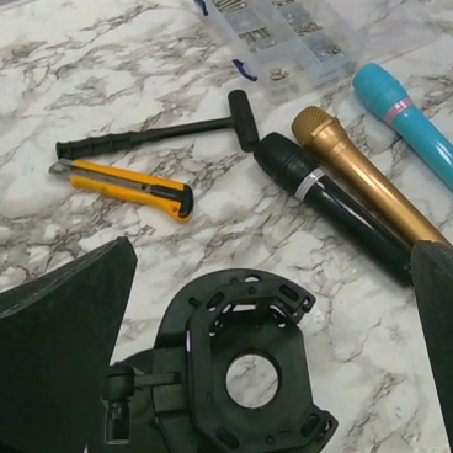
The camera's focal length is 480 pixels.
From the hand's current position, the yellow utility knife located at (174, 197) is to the left.
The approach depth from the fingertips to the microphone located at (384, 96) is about 13.7 inches.
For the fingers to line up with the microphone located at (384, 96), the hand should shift 4.1 inches right.
